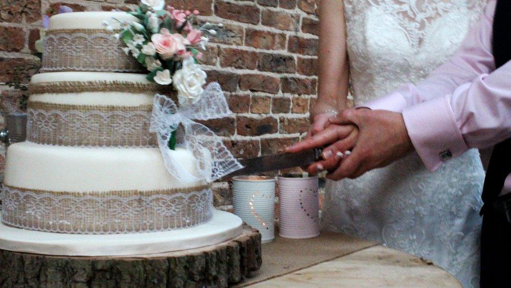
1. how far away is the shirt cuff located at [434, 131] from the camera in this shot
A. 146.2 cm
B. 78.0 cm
A. 146.2 cm
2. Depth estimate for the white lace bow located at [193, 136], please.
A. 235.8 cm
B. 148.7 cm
B. 148.7 cm
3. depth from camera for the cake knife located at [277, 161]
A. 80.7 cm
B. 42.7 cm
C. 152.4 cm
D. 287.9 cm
C. 152.4 cm
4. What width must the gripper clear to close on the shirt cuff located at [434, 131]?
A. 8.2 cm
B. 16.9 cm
A. 8.2 cm
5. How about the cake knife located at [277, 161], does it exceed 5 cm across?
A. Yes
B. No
B. No
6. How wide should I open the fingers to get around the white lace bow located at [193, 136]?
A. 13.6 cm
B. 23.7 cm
A. 13.6 cm
